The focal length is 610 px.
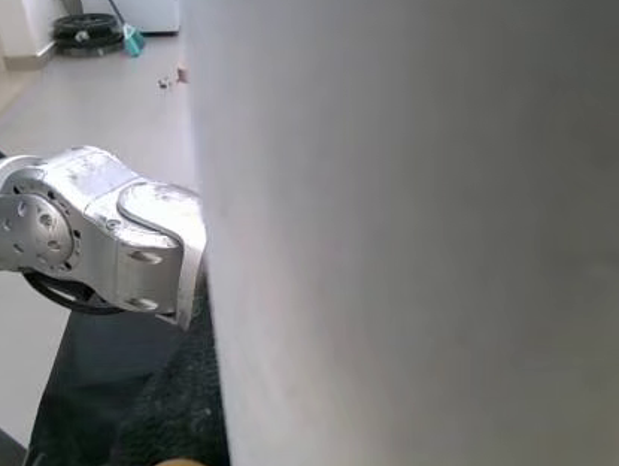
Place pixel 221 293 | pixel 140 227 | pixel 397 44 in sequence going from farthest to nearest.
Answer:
pixel 140 227 > pixel 221 293 > pixel 397 44

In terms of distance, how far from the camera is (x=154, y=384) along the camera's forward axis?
74mm

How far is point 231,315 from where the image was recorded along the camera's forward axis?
63mm

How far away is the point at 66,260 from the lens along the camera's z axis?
0.26m

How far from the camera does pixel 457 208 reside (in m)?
0.05

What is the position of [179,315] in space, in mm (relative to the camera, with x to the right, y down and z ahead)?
(-52, 34, 249)

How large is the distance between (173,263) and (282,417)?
18.5 cm

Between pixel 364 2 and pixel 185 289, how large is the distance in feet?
0.69

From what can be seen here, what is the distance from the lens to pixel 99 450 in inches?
12.10

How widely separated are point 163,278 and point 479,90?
21.4cm

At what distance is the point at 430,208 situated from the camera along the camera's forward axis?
47 millimetres

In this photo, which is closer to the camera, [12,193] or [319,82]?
[319,82]

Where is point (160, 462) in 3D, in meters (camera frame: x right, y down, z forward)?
(-0.016, 0.025, 0.067)

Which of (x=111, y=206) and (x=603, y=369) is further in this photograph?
(x=111, y=206)

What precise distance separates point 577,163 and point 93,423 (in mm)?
322

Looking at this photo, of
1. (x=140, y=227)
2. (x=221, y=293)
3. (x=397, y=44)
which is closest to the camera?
(x=397, y=44)

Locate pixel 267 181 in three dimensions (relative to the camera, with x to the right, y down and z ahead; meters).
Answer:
(-0.004, -0.004, 0.053)

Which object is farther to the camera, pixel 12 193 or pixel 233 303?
pixel 12 193

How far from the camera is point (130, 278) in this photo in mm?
243

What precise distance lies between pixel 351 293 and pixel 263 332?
0.46 inches

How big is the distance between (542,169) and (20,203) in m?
0.26

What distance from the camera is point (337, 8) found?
43 millimetres

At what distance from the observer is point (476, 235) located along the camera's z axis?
0.05m
